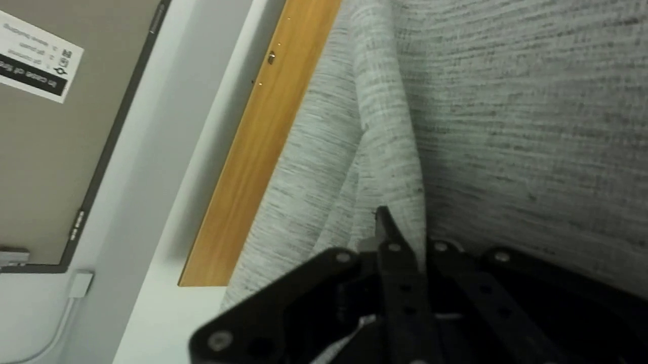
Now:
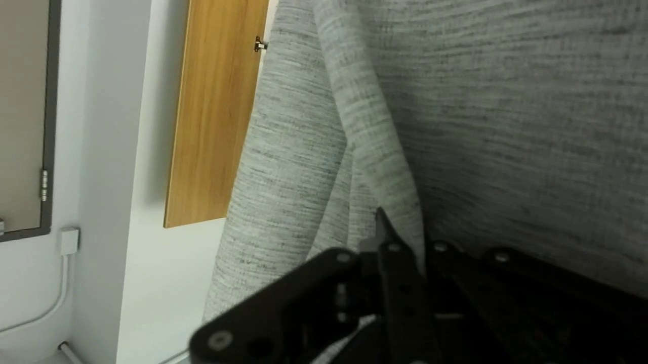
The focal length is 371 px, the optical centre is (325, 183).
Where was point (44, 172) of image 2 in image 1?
[81, 212]
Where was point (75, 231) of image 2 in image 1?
[89, 275]
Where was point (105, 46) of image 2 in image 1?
[168, 111]
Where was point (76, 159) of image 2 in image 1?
[112, 205]
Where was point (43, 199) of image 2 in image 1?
[71, 238]
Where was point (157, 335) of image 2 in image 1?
out of view
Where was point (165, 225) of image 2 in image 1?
[179, 283]
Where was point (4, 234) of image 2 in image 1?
[24, 266]
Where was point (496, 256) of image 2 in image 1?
on the gripper
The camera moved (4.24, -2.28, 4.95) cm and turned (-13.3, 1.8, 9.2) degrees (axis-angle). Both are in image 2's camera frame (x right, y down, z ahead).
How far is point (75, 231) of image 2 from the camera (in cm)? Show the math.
In image 1: (89, 275)
Lens distortion: small
With the camera's turn undone = (89, 275) rotated by (13.3, -1.8, -9.2) degrees = (93, 225)
Parallax in x = 93 - 75 = 18 px
Pixels from centre = 93 - 325 = -232 px
Depth = (focal length · move right - pixels from centre · move ahead) / parallax = (371 · 4.24 - (-232) · 4.95) / 18 = (1573.04 - (-1148.4)) / 18 = 2721.44 / 18 = 151.2 cm
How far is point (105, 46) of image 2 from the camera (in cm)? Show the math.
In image 1: (168, 111)
Lens distortion: small
With the camera's turn undone = (168, 111) rotated by (13.3, -1.8, -9.2) degrees = (125, 45)
Parallax in x = 125 - 105 = 20 px
Pixels from centre = 125 - 325 = -200 px
Depth = (focal length · move right - pixels from centre · move ahead) / parallax = (371 · 4.24 - (-200) · 4.95) / 20 = (1573.04 - (-990)) / 20 = 2563.04 / 20 = 128.2 cm
